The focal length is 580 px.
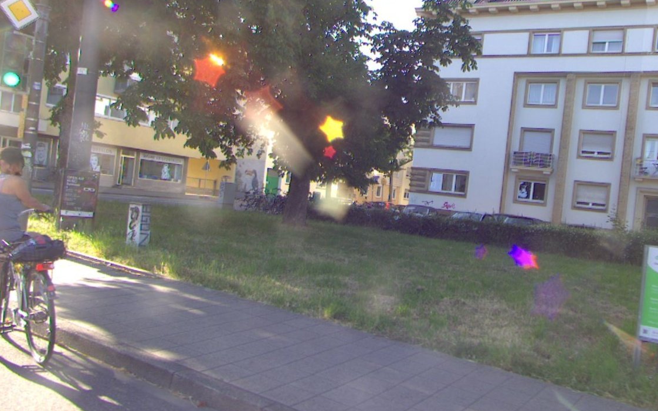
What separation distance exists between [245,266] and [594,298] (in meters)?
6.16

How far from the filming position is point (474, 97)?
39.1 meters

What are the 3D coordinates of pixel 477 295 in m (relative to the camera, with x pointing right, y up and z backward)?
(2.25, -1.32, -8.57)

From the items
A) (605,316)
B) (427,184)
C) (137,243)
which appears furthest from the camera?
(427,184)

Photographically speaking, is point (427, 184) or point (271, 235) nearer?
point (271, 235)

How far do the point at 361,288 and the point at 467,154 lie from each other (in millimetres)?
32298

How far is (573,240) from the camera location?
19.7 metres

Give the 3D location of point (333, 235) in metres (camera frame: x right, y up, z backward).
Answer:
(0.19, -0.89, -17.80)

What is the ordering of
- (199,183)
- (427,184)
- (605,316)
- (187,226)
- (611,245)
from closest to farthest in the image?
(605,316) → (187,226) → (611,245) → (427,184) → (199,183)

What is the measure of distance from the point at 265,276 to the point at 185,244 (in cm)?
340

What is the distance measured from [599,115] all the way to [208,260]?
104ft

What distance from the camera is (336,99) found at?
17984 mm

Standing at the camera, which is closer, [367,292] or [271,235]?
[367,292]

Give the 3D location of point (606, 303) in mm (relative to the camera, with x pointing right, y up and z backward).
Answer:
(4754, -1620, -9443)

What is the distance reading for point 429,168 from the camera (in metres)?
40.6

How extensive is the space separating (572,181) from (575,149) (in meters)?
2.00

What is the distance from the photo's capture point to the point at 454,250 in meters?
17.7

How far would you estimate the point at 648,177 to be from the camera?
32.0m

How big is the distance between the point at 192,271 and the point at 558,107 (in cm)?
3297

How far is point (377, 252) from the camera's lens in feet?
48.9

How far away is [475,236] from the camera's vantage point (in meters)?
21.9

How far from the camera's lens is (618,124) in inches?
1330
